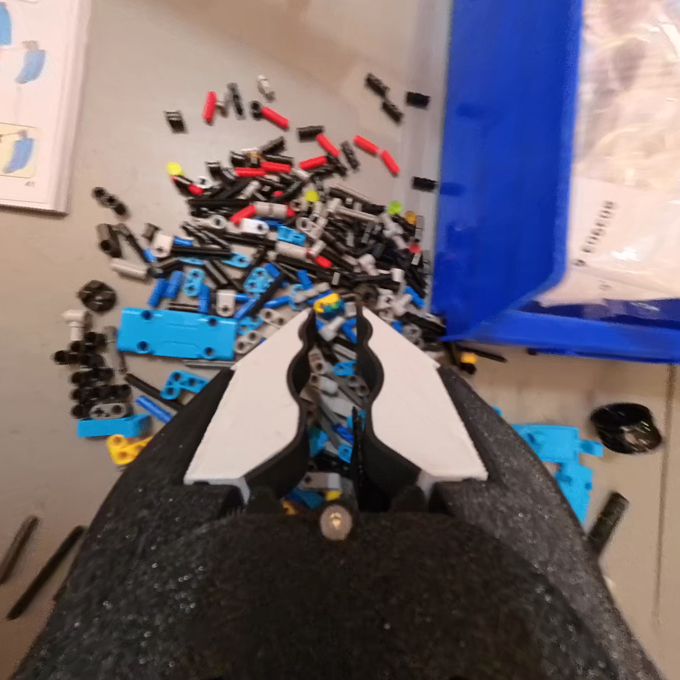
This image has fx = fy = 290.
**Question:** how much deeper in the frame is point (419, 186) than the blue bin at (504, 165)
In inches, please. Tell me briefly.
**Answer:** Estimated 2.8 in.

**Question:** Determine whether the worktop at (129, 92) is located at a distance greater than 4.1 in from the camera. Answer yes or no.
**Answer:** Yes

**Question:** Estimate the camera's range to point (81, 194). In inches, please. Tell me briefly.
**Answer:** Looks like 5.9 in.

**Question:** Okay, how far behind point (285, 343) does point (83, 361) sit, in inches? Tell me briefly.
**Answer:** Something like 1.4 in.

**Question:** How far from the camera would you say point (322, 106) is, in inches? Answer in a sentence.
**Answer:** Its depth is about 6.9 in.

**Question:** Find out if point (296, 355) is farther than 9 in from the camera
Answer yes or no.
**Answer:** No

